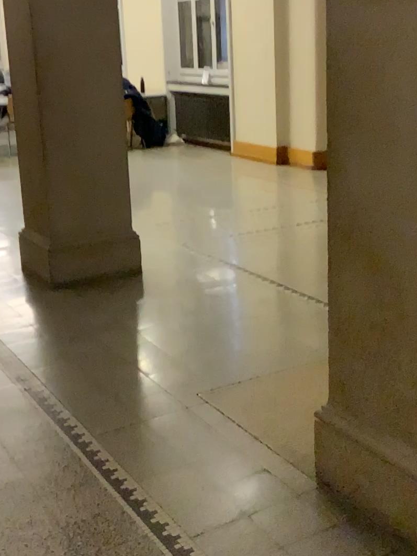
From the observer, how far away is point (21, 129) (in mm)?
4989

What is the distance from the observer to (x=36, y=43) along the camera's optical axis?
4.86 m

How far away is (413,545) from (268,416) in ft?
3.31

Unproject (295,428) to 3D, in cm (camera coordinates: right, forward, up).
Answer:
(34, 323, -58)

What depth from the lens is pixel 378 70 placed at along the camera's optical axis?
7.29ft

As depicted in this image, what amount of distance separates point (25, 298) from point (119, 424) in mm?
1916

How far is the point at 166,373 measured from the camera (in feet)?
12.4

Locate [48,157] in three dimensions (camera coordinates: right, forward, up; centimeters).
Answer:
(-95, 503, 72)

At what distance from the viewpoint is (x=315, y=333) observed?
4255mm

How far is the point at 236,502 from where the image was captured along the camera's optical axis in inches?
108

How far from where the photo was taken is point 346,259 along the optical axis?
251cm

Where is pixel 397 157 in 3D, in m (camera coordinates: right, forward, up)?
(0.52, 2.24, 0.33)

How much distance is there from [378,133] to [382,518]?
1.15 meters

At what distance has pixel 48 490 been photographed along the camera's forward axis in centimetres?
287

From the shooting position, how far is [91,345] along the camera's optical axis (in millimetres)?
4181
